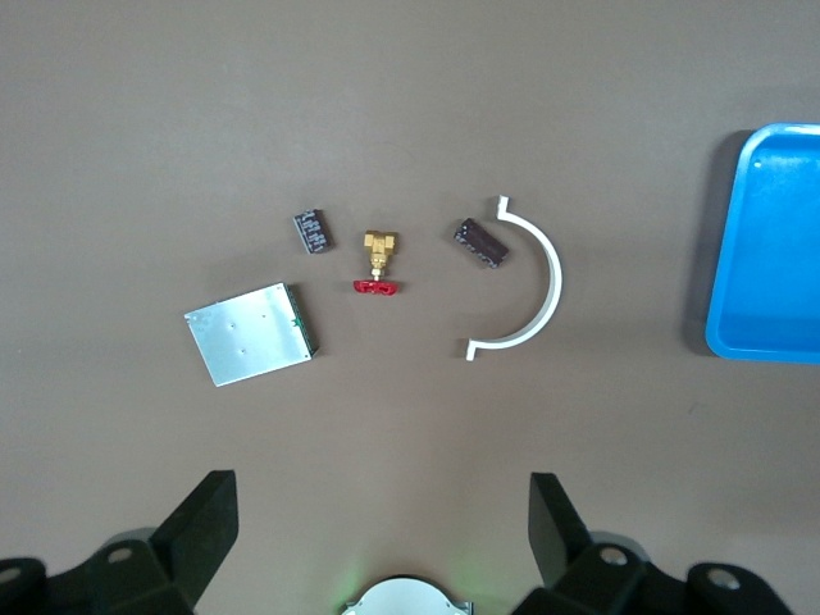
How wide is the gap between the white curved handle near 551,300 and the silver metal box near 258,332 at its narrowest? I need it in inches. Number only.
7.3

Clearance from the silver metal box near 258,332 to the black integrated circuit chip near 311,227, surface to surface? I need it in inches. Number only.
1.8

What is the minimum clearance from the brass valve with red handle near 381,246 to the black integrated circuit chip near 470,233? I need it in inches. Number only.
2.7

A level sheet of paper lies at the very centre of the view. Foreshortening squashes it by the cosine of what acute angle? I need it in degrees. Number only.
14

